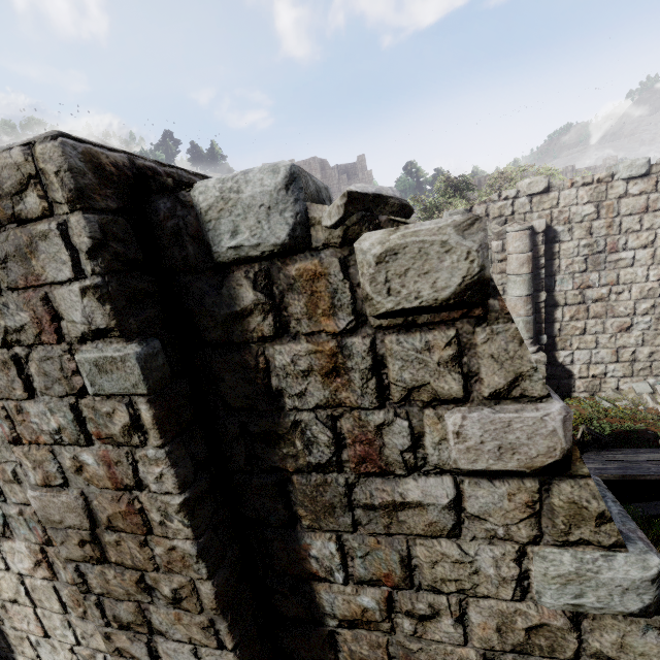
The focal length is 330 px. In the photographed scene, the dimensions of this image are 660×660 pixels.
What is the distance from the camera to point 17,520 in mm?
3221

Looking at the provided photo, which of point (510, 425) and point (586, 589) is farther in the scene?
point (586, 589)

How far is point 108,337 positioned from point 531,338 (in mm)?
10872

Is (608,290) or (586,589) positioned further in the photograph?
(608,290)

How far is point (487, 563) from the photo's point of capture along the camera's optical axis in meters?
2.09

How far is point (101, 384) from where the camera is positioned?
6.08 feet

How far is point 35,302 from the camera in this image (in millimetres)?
1829

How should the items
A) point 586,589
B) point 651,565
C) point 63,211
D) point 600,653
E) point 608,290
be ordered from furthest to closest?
point 608,290
point 600,653
point 586,589
point 651,565
point 63,211

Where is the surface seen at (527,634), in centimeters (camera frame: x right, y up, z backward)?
(130, -201, -217)

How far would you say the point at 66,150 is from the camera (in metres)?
1.56

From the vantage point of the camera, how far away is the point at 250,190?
68.2 inches

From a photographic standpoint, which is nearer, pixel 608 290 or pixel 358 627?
pixel 358 627

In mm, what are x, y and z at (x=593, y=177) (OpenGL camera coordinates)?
(7149, 4127, -8953)

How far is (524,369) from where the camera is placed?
171 cm

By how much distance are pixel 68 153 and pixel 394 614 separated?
137 inches

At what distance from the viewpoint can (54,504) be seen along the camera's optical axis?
229 centimetres

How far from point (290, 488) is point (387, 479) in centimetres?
69

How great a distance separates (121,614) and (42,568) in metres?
1.61

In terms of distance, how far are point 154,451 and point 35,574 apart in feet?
10.2

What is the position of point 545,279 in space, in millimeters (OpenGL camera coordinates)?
(6449, 1500, -9898)

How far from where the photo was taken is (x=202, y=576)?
7.08 ft

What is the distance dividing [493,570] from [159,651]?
8.41 ft

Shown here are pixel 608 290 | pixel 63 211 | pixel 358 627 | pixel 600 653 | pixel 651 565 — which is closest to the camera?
pixel 63 211
